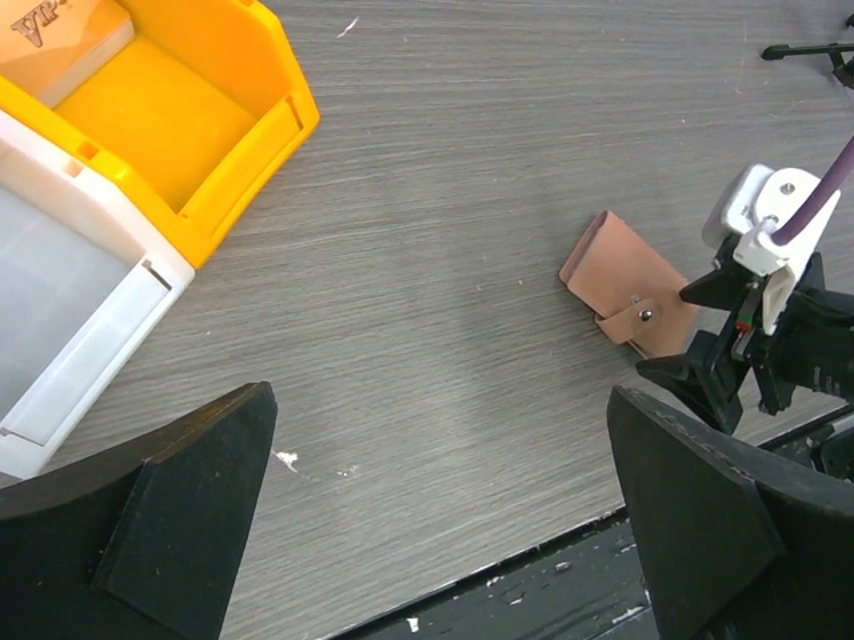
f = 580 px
Which side edge of the image, right or left, would the white case at (6, 295) reach if pushed sideways along the longest route out?
(A) left
(B) right
B
If this photo were flipped vertically, which side would the white case at (6, 295) be on, right or left?
(A) right
(B) left
B
